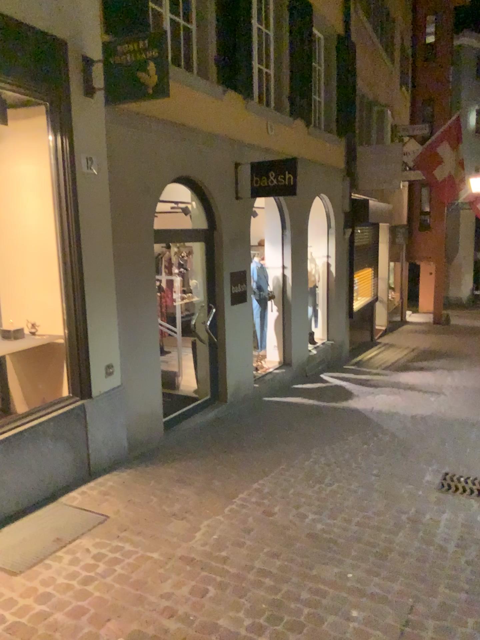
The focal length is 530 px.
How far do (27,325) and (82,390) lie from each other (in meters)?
0.69

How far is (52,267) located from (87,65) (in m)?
1.57

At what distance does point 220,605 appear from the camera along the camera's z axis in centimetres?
263

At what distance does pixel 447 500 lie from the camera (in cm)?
398

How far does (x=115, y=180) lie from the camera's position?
4512 millimetres

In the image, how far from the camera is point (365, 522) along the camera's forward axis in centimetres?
356

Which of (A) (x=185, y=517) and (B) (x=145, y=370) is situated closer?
(A) (x=185, y=517)

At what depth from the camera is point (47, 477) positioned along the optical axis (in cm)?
389

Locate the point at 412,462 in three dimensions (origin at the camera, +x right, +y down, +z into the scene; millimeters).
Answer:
(1531, 1319, 4680)

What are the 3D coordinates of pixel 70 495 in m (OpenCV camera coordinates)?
(-1.24, 1.34, 3.89)

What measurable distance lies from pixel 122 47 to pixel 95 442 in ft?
10.1

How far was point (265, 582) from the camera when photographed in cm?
283

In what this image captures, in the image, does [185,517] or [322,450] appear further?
[322,450]

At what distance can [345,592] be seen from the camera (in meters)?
2.77

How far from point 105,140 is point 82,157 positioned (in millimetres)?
327

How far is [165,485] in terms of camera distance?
4094mm

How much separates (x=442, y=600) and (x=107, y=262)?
3.31m

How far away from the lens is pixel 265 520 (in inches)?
140

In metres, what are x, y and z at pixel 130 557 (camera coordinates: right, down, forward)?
(-0.63, 1.41, 3.05)

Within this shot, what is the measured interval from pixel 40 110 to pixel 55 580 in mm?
3171
